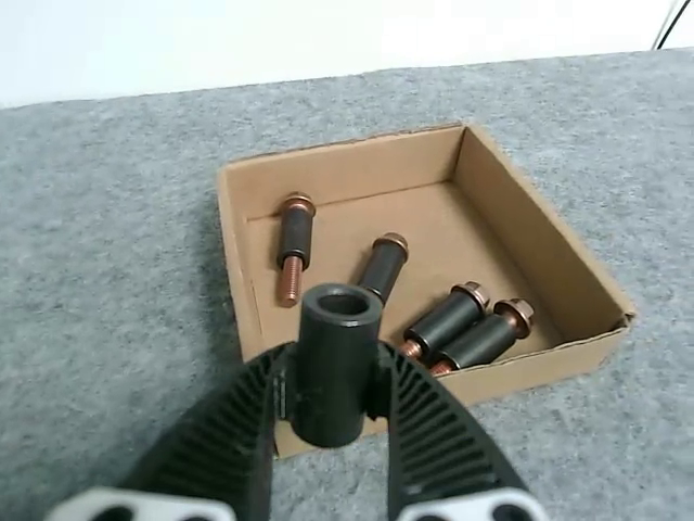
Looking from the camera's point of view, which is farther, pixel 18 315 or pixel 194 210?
pixel 194 210

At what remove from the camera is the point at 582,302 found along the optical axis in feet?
0.72

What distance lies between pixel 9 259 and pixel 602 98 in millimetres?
430

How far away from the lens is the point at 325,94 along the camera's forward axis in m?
0.40

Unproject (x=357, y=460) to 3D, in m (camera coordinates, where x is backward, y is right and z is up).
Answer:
(-0.194, -0.001, -0.079)

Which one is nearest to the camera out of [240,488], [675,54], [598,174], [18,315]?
[240,488]

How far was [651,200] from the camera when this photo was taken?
0.30 meters

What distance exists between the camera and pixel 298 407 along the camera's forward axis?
0.12 meters

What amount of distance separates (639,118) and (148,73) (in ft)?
1.27

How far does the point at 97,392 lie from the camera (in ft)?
0.70

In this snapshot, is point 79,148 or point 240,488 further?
point 79,148

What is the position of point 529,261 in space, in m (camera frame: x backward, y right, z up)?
(-0.253, 0.088, 0.000)

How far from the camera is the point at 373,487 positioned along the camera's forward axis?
0.611ft

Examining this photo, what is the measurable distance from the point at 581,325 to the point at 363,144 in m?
0.15

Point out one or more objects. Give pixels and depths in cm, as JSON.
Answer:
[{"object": "cardboard box", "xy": [521, 240], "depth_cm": 25.9}, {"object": "upright sleeve", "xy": [336, 359], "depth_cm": 11.1}]

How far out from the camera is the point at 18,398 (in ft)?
0.70

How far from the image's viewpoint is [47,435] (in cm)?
20.1

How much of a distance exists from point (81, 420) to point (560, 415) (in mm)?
200
